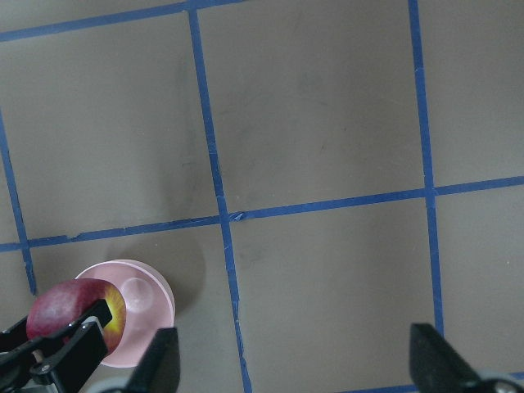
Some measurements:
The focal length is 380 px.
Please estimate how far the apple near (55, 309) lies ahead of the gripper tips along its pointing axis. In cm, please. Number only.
16.1
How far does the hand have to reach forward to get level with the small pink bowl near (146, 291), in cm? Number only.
29.0
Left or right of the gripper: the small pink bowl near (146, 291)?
left
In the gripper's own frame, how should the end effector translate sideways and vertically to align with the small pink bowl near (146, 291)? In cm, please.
15.7 left; 8.6 down
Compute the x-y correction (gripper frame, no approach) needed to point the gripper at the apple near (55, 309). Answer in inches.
7.6 left; 2.2 down
